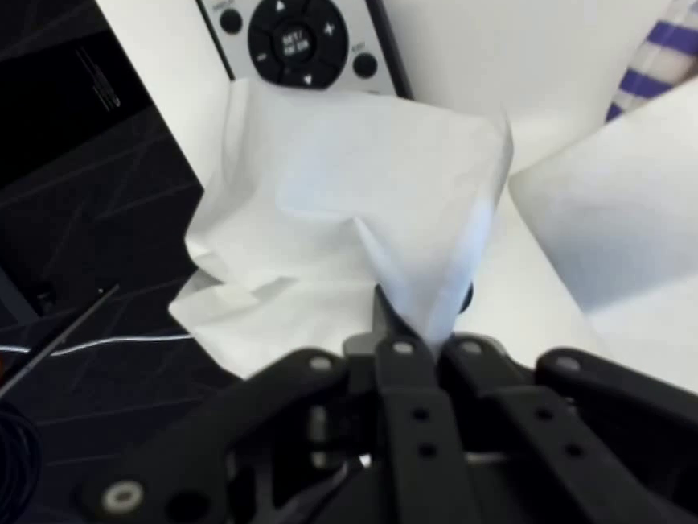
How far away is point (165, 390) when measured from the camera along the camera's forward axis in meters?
1.407

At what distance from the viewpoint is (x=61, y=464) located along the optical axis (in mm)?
1669

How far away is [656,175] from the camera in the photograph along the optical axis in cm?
13.4

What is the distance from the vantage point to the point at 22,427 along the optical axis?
1.330 feet

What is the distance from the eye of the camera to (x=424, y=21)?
182 millimetres

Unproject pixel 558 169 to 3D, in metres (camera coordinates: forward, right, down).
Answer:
(0.137, 0.046, -0.021)

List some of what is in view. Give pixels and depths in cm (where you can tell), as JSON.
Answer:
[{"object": "wipe", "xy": [353, 175]}, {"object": "slim black remote", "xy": [296, 42], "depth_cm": 17.0}]

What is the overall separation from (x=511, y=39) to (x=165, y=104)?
119 mm

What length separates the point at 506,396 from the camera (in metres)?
0.106

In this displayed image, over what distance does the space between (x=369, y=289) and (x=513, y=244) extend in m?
0.068

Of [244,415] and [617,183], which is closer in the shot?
[244,415]

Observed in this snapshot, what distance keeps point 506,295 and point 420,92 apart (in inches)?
3.25

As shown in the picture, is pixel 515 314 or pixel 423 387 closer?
pixel 423 387

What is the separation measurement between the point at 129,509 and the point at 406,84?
140mm

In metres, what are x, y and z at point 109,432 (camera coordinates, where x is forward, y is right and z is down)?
(1.543, -0.645, 0.461)

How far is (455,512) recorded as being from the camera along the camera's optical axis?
0.249ft

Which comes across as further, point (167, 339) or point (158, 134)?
point (167, 339)

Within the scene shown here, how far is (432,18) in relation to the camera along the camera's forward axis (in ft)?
0.597
